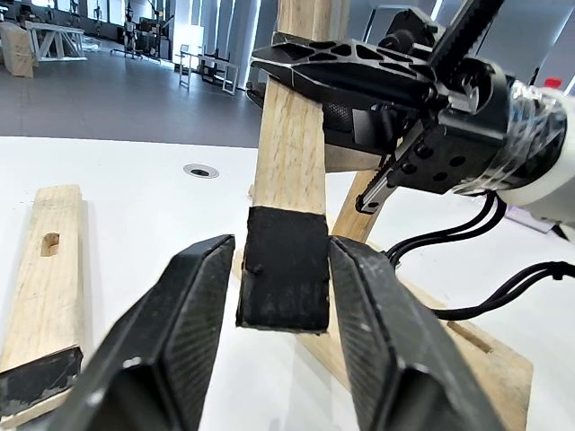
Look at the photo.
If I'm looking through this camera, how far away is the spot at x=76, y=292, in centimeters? about 18.0 centimeters
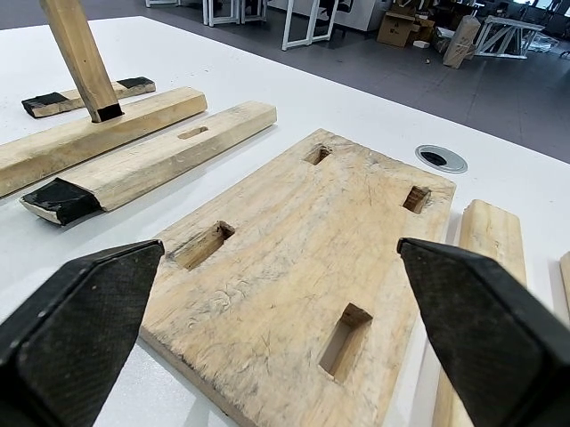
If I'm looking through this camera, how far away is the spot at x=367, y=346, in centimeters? about 12.1 centimeters
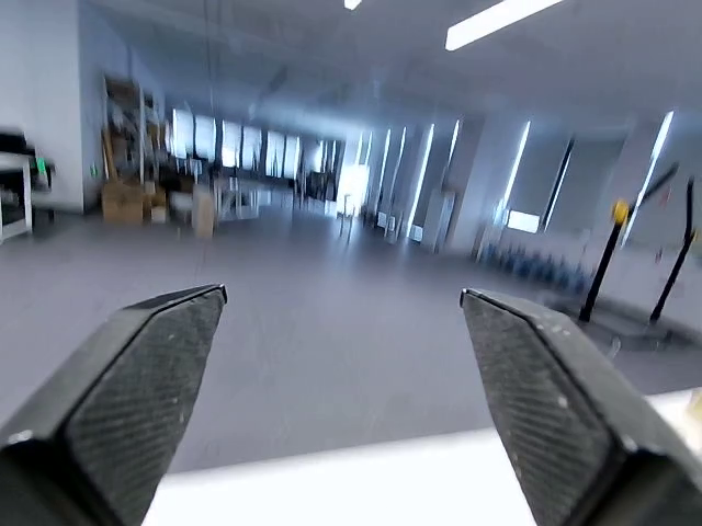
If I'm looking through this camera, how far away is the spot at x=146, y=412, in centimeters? about 6.3 centimeters
